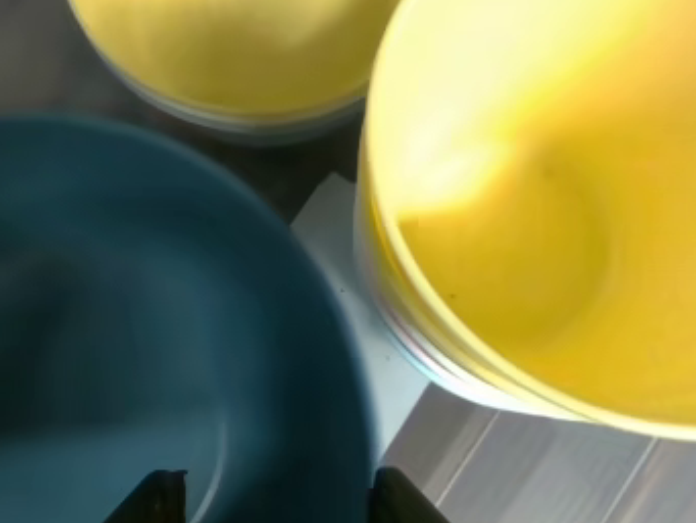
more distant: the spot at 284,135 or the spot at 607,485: spot at 607,485
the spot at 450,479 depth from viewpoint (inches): 9.1
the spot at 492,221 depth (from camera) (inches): 6.8
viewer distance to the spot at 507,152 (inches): 6.8
